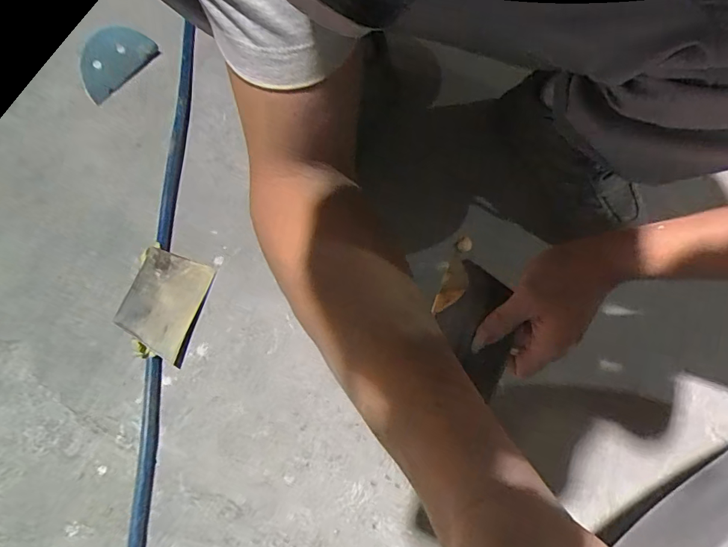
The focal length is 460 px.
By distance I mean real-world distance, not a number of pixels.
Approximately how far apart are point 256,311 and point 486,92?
1.529 feet

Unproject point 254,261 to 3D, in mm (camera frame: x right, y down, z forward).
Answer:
(-129, -15, 540)

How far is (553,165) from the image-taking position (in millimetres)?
555

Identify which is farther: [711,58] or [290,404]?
[290,404]

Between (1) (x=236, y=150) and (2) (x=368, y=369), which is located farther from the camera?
(1) (x=236, y=150)

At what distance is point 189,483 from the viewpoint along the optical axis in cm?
44.0

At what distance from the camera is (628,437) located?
48.0 centimetres

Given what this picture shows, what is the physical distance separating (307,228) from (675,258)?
0.264m

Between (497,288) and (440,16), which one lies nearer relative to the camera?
(497,288)

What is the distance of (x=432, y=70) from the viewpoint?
671mm

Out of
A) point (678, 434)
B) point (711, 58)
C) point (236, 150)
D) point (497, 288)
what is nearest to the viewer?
point (711, 58)

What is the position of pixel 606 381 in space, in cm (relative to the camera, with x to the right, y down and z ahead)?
(26.8, 11.9, 50.4)

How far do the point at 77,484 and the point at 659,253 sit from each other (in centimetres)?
54.6

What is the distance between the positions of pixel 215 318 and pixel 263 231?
0.836 ft

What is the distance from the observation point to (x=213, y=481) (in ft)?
1.445

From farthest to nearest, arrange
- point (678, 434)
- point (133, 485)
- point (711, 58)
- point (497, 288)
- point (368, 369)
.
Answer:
1. point (678, 434)
2. point (133, 485)
3. point (497, 288)
4. point (711, 58)
5. point (368, 369)

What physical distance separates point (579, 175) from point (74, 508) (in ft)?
2.071

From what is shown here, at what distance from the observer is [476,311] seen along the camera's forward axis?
1.313 ft

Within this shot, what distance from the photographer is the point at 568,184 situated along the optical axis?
54.5 cm

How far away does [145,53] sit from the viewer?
65.2cm

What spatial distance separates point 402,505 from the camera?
1.459 ft

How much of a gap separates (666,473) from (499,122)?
441mm

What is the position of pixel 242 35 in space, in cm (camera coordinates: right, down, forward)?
(-6.4, -12.5, 24.0)
